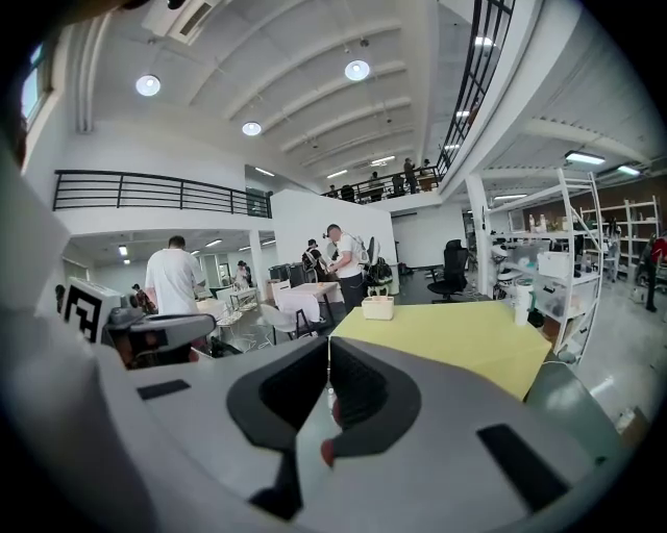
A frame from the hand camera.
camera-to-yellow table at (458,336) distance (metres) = 0.64
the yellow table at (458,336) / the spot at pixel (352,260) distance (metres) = 1.57
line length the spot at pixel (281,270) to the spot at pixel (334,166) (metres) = 6.52
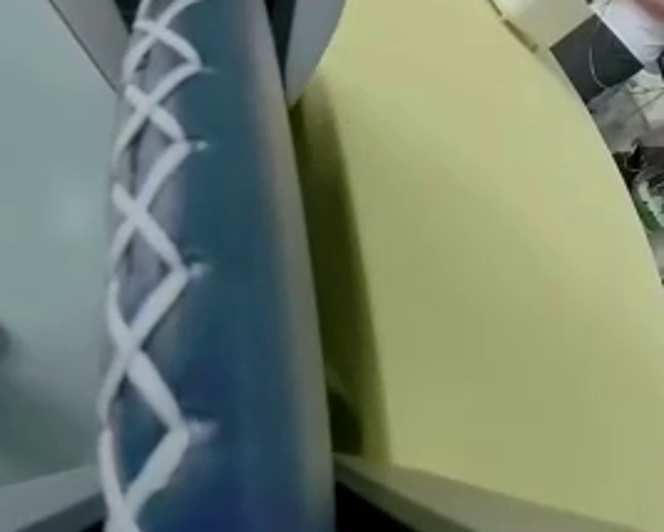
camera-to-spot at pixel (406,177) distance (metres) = 0.22
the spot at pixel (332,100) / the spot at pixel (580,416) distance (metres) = 0.29
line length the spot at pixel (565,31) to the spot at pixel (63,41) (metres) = 1.38
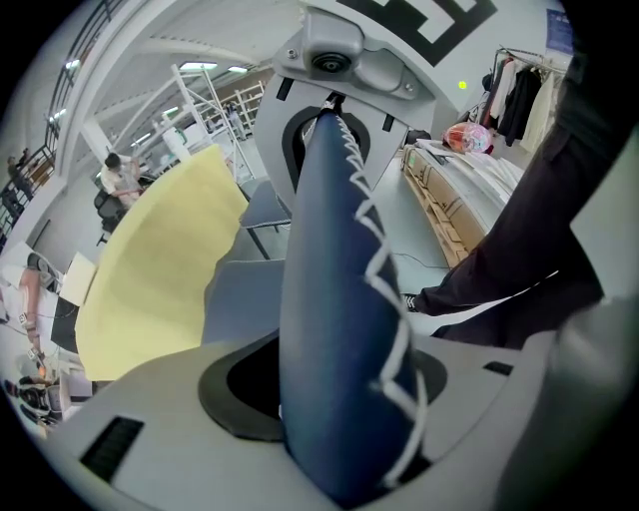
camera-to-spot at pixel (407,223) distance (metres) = 1.06
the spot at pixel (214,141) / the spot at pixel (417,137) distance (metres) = 2.32
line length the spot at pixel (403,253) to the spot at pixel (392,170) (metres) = 1.05
